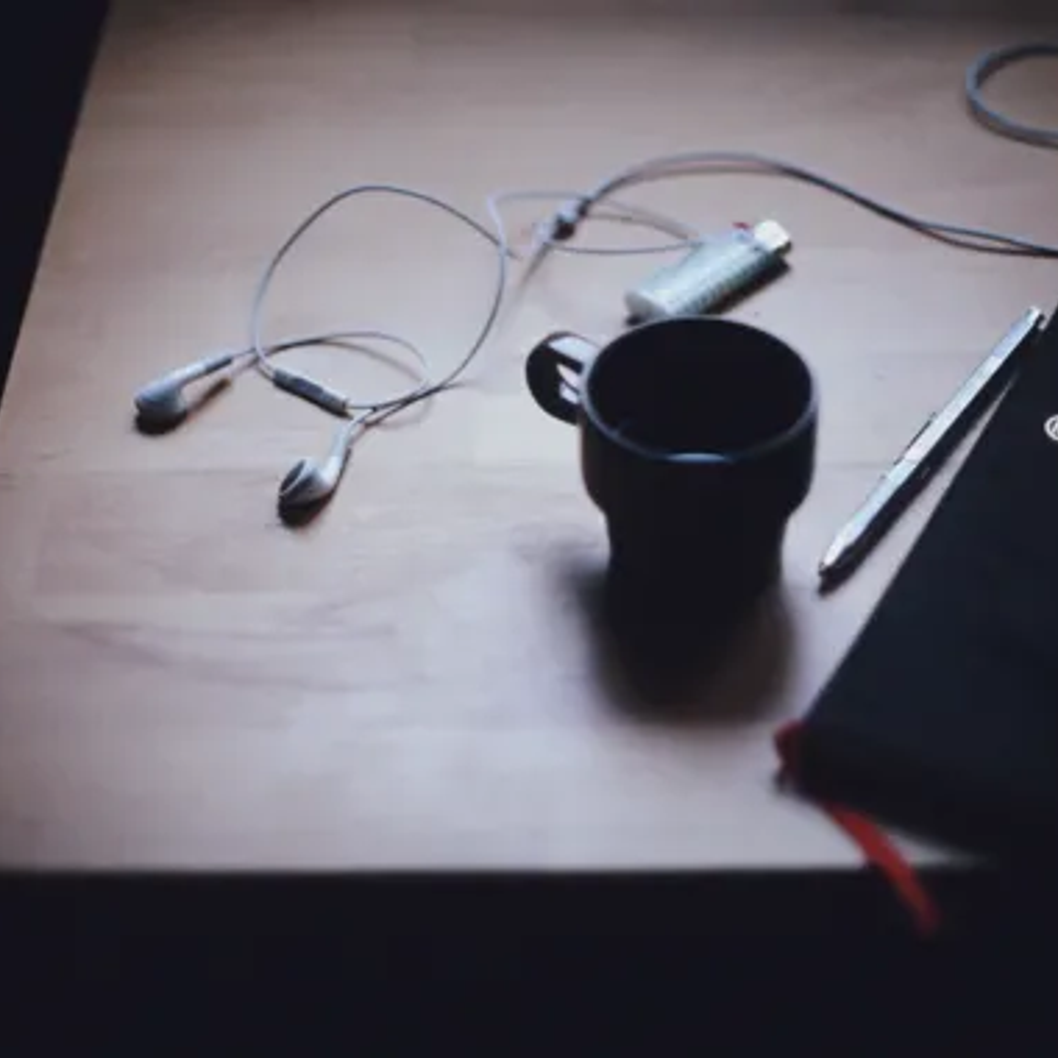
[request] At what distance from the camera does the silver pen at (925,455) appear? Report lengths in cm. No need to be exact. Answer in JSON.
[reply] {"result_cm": 85}
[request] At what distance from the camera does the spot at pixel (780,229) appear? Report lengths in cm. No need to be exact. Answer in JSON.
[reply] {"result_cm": 95}
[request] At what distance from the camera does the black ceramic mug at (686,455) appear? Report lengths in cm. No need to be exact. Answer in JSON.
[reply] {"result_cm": 78}
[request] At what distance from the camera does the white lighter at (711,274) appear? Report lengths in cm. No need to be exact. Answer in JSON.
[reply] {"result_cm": 93}
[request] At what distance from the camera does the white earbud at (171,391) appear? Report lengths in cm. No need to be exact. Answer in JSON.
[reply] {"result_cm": 89}
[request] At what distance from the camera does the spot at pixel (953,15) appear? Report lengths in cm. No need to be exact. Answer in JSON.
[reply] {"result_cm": 107}
